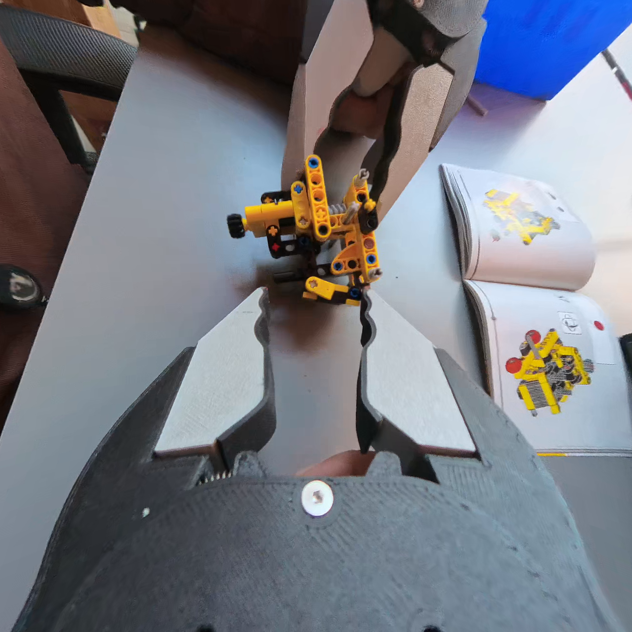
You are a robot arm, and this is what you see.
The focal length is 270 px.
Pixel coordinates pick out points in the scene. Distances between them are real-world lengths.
Prompt: how far point (205, 375) from point (493, 318)
Response: About 182 mm

Prompt: From where this photo was taken, how far away is point (53, 502)?
Response: About 122 mm

Prompt: For the log: distance between point (225, 335) and point (94, 398)?
Response: About 99 mm

Prompt: Would point (205, 375) be more than 200 mm from the camera in this shot? Write 1 for yes and 0 for no.
Response: 0

Prompt: Tell me the distance from the camera to point (94, 398).
Response: About 139 mm

Prompt: Could you estimate how far point (267, 379) is from the camera?
Response: About 80 mm

Prompt: Say the depth of point (493, 318).
Response: About 178 mm

Prompt: Quick check: how far is point (267, 379) from point (53, 502)?
Response: About 132 mm

